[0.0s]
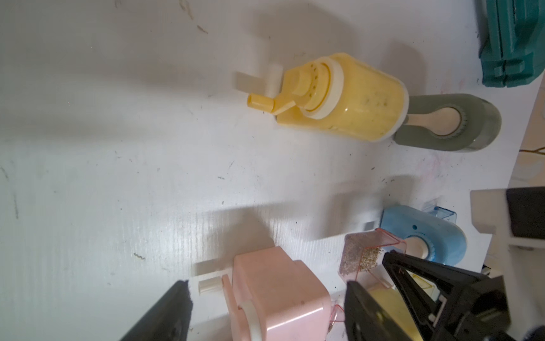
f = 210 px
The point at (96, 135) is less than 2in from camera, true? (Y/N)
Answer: N.
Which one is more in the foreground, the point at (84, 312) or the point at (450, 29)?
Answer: point at (84, 312)
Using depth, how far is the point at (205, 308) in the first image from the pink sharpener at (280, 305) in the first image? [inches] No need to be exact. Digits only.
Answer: 4
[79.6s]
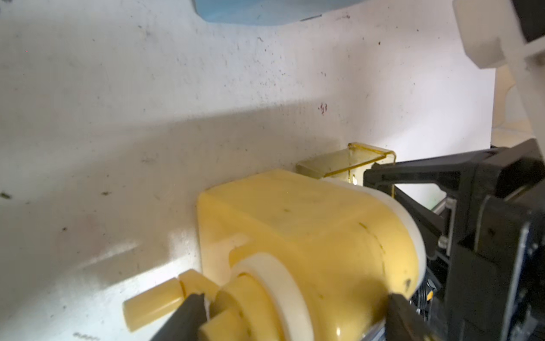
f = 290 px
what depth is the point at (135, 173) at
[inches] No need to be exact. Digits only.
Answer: 5
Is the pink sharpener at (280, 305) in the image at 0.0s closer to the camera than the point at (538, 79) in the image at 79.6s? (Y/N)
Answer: N.
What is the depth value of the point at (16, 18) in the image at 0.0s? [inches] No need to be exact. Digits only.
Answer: 4
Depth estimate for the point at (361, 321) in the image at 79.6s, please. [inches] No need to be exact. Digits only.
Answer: 4
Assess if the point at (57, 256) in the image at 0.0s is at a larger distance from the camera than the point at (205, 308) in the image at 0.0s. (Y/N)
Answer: N.
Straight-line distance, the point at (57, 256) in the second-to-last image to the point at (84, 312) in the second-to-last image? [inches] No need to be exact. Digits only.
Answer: 2
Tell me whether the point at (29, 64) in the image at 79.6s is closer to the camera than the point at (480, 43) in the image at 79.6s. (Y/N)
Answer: Y.
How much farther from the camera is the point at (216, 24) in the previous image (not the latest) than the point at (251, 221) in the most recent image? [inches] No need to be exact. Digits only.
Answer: 2
